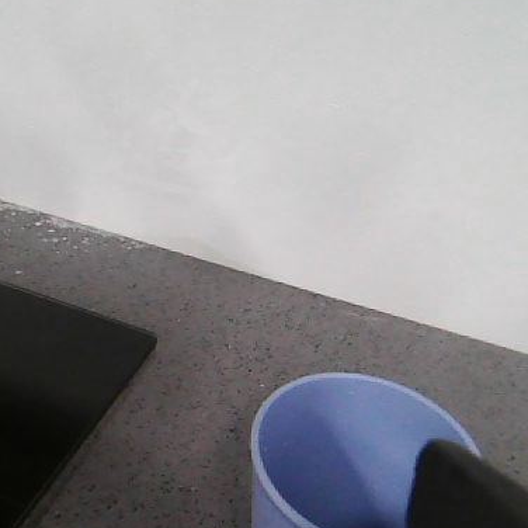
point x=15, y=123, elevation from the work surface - 2.8in
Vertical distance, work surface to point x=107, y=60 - 5.4in
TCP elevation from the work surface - 8.0in
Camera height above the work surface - 11.8in
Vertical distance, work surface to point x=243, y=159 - 3.5in
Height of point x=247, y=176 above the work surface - 3.0in
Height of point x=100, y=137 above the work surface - 3.1in
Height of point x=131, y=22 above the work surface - 6.4in
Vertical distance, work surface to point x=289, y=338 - 0.0in
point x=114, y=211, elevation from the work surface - 0.7in
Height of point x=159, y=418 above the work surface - 0.0in
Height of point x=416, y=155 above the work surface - 4.7in
